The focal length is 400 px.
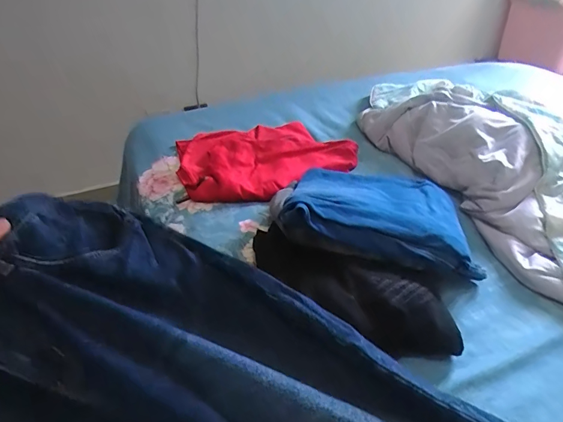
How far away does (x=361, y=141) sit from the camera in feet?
2.958

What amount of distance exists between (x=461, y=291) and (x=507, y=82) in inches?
42.56

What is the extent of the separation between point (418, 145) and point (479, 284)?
34.1 centimetres

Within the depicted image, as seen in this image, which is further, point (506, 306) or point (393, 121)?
point (393, 121)

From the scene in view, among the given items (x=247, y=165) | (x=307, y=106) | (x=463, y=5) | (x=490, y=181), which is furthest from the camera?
(x=463, y=5)

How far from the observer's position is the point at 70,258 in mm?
417

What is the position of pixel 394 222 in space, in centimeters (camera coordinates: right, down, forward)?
(15.0, 1.5, 52.7)

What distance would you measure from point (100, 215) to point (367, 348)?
0.336 meters

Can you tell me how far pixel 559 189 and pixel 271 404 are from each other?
613 mm

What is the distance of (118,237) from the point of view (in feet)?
1.480

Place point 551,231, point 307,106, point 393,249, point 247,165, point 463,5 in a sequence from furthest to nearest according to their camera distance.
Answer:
point 463,5, point 307,106, point 247,165, point 551,231, point 393,249

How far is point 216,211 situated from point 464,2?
1.615m

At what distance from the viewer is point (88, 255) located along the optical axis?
421 millimetres

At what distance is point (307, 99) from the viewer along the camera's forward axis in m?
1.294

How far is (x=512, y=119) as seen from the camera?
2.516 feet

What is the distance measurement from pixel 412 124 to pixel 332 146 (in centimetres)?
17.8

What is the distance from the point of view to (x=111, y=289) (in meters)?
0.414

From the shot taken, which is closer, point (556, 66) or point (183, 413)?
point (183, 413)

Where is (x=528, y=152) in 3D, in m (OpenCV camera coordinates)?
(0.433, -0.103, 0.699)

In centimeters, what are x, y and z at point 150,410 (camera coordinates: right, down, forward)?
(-11.9, 18.2, 36.2)

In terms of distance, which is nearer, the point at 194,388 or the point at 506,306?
the point at 194,388

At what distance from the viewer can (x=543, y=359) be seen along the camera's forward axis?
1.577 feet

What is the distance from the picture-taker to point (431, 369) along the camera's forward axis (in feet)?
1.518
